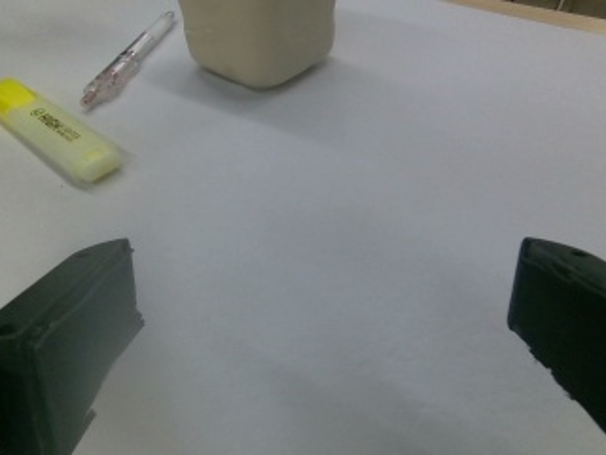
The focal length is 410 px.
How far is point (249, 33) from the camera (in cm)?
22.9
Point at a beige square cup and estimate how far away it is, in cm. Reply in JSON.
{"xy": [258, 33], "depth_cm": 22.8}
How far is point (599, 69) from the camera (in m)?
0.274
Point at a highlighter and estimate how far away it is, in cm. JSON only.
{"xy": [52, 131], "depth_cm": 21.0}
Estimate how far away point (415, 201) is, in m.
0.189
